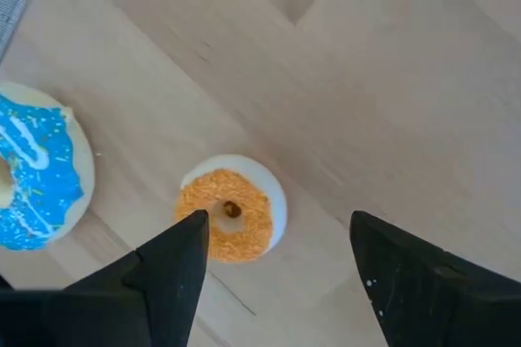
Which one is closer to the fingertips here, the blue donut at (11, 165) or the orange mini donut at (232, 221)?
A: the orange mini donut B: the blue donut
A
